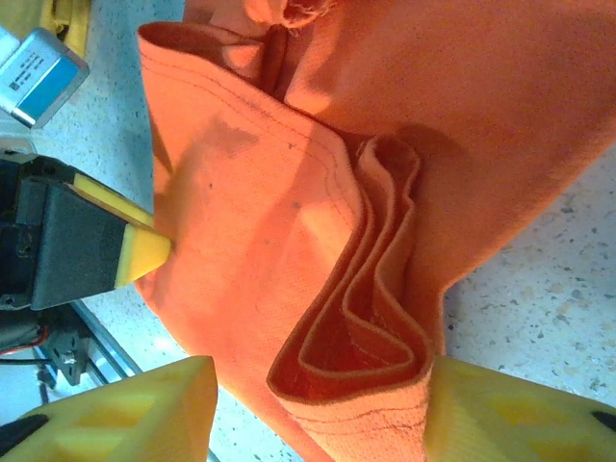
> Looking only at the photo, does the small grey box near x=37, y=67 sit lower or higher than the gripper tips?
Higher.
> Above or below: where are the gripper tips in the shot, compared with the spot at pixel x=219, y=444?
Above.
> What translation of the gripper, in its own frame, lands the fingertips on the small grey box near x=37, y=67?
Left by 5.0 in, up by 2.6 in and forward by 4.6 in.
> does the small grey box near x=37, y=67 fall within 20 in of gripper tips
Yep.
